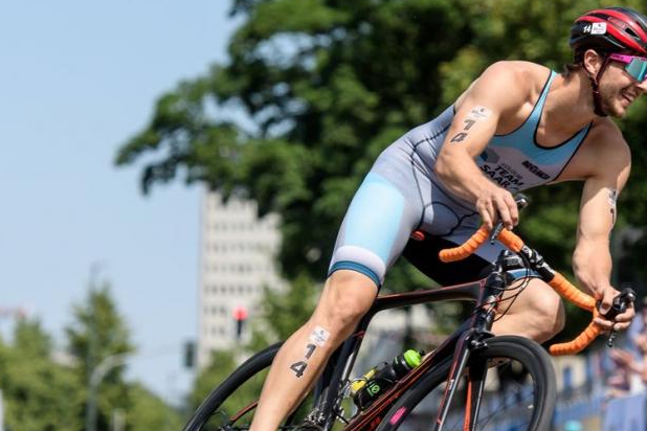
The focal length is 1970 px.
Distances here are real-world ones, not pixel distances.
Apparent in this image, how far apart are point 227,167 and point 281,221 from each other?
152 centimetres

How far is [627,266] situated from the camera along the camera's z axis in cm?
3499

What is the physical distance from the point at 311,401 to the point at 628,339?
10.8 meters

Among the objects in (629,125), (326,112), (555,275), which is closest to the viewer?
(555,275)

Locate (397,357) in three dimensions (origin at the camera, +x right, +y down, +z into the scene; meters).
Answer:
(0.28, 0.54, 7.49)

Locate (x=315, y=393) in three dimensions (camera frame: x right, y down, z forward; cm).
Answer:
(-3, 68, 753)

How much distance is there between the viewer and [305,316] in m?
66.4

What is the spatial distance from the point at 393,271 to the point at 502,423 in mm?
25666

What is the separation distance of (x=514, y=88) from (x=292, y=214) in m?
28.9

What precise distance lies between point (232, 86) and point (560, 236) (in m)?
8.05

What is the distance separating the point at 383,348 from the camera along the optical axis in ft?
201

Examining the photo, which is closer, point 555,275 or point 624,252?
point 555,275

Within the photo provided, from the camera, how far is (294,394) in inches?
288

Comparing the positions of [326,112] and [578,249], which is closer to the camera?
[578,249]

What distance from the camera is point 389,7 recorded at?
35547mm

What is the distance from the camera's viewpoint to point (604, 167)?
24.3 ft

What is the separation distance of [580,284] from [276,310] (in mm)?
67109

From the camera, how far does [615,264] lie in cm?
3522

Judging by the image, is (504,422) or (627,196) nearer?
(504,422)

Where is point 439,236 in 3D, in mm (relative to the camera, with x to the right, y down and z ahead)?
(442, 82, 7528)

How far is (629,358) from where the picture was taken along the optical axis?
16.1 m

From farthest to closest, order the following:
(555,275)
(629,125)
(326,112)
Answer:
(326,112)
(629,125)
(555,275)

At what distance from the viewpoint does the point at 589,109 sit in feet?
23.7
